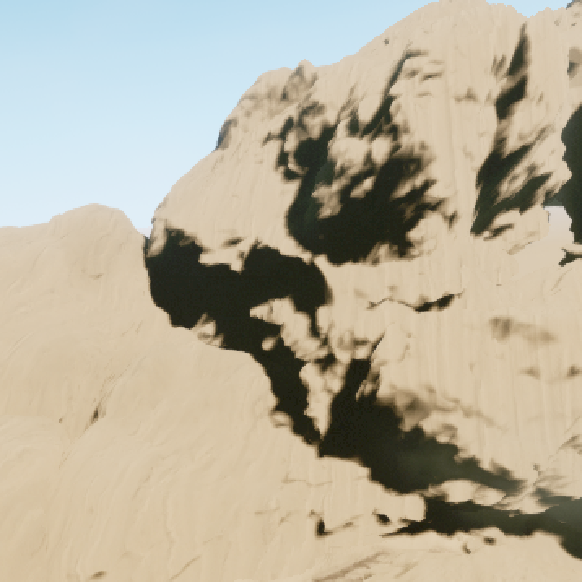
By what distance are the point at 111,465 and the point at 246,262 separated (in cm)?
2253

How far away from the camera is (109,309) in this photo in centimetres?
5382

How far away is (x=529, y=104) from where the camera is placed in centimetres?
4025

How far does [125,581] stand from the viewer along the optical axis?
3354 cm

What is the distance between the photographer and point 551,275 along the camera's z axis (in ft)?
149

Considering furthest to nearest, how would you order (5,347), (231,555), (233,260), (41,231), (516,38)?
(41,231) > (233,260) > (5,347) > (516,38) > (231,555)

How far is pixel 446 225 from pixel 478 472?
18.2 metres

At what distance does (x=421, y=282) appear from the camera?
132ft

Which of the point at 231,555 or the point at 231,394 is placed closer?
the point at 231,555

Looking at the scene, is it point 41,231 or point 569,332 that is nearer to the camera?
point 569,332

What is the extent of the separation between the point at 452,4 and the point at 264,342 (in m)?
45.2

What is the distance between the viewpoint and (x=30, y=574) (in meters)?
32.2

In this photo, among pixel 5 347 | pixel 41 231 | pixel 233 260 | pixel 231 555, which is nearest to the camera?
pixel 231 555

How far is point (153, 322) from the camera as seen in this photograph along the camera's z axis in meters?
56.0

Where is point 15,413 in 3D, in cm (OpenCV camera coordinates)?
(-2241, 988, 4115)

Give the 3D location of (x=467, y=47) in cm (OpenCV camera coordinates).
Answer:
(1276, -1784, 3809)

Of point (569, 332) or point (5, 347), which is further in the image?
point (5, 347)

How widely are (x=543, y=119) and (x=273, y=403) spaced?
31373 millimetres

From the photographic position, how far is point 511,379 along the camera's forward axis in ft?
132

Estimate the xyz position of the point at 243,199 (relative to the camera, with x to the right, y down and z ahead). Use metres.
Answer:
(-5.09, -9.57, 52.92)

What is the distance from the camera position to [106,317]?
5259cm

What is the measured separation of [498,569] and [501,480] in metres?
11.7

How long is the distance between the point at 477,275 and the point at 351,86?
67.3ft
